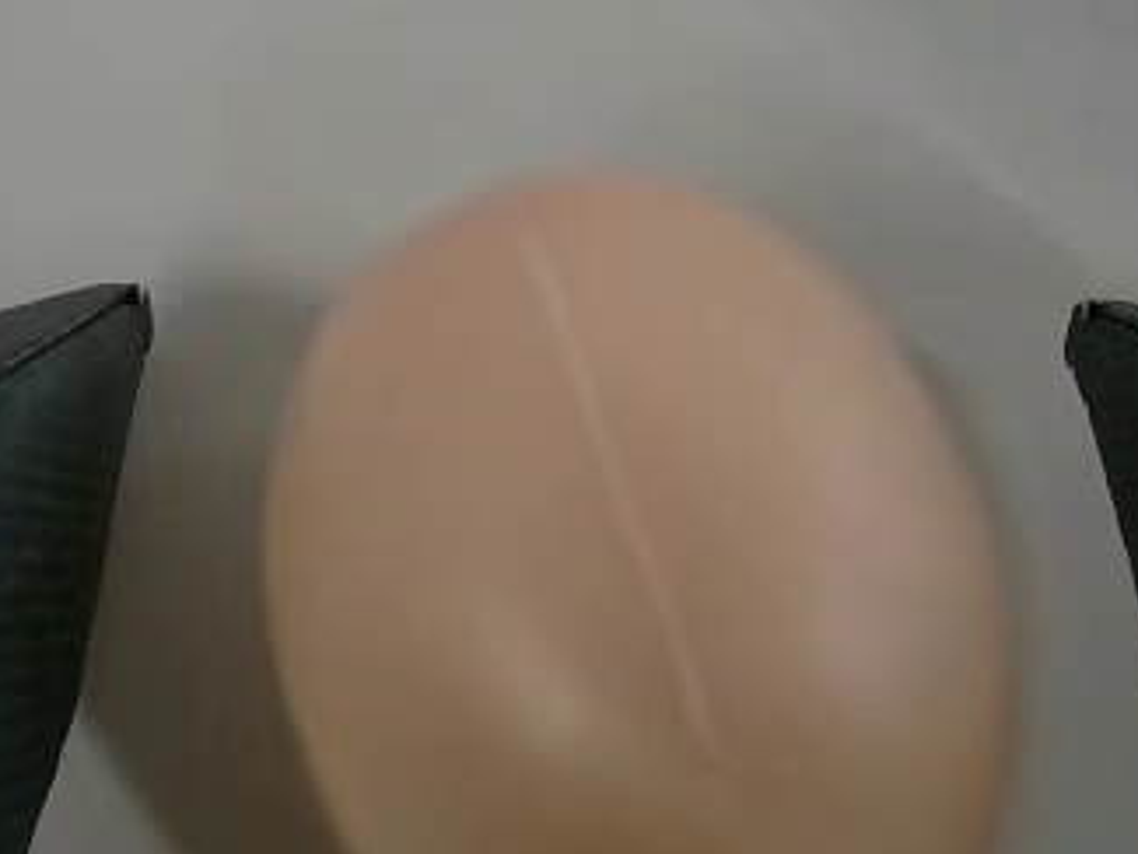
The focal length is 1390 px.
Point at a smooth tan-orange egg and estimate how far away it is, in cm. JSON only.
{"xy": [639, 617], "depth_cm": 7.4}
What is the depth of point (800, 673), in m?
0.075
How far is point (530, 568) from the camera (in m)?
0.076
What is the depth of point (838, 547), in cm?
8.1
